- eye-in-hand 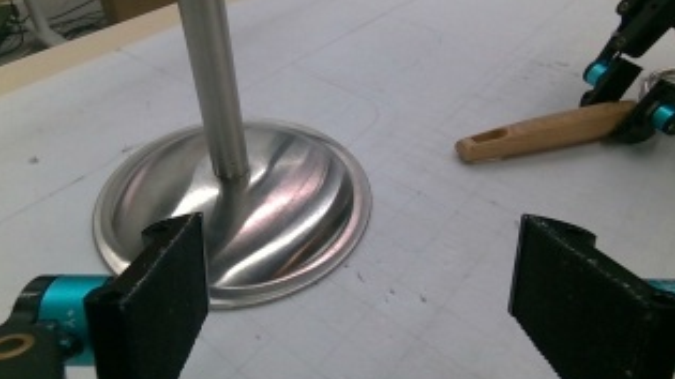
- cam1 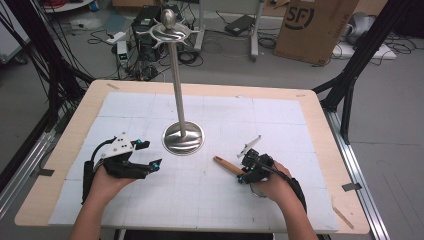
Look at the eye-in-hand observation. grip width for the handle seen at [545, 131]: 2.1 cm
